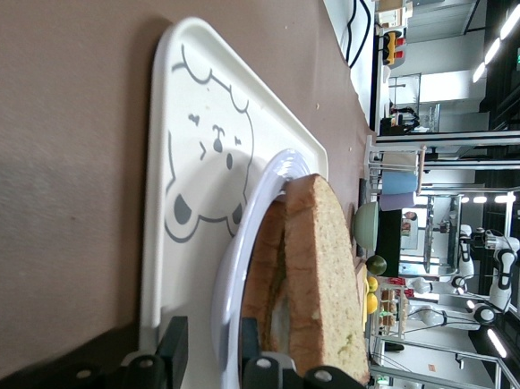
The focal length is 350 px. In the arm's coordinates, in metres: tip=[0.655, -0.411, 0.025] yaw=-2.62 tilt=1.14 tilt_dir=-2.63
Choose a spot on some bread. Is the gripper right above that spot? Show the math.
Bread: pixel (327, 286)
Going straight down, the gripper lands at: (214, 349)
Offset right in the image: about 0.068 m
Offset up in the image: about 0.015 m
Image right, in the arm's axes = (cos(yaw), sin(yaw)) = (cos(-2.62), sin(-2.62)) = (-0.867, -0.498)
Image up, in the arm's axes = (-sin(yaw), cos(yaw)) = (0.498, -0.867)
Move = offset right * image right + offset up * image up = 0.068 * (-0.867, -0.498) + 0.015 * (0.498, -0.867) = (-0.051, -0.047) m
Goal = tip + move = (0.655, -0.411) + (-0.051, -0.047) = (0.604, -0.458) m
Distance to move = sqrt((-0.051)^2 + (-0.047)^2) = 0.069 m
Lined up (within 0.02 m)? 0.069 >= 0.02, so no
